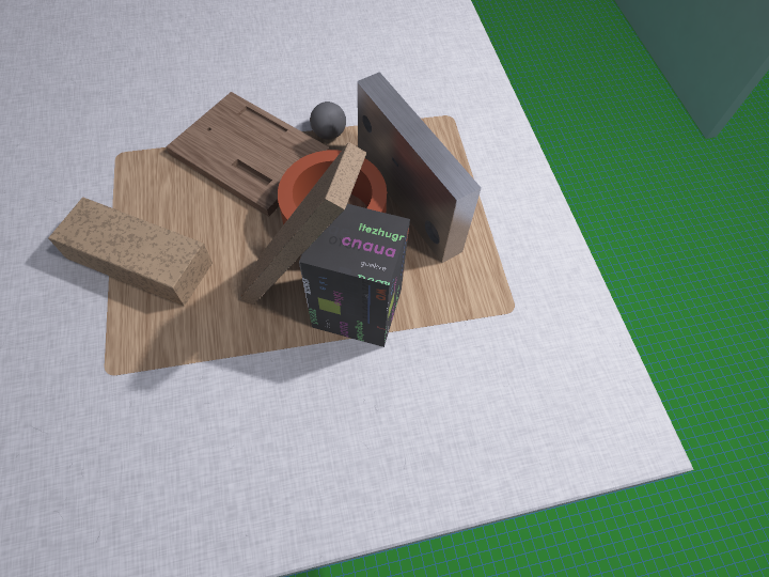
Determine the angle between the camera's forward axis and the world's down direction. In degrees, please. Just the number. 28
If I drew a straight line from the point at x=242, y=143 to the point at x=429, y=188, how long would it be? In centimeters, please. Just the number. 23
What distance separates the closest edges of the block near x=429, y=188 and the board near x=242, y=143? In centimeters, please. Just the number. 3
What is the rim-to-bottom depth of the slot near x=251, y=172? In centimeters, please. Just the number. 1
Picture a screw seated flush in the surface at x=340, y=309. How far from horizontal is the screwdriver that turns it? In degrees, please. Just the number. 0
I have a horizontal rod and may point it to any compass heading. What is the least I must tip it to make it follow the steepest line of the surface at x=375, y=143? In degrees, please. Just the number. 90
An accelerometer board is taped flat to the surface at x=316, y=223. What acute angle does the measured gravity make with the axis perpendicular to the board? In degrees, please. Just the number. 90
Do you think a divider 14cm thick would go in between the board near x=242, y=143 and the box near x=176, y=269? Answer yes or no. no
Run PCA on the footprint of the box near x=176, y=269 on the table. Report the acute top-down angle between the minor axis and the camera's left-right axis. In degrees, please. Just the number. 71
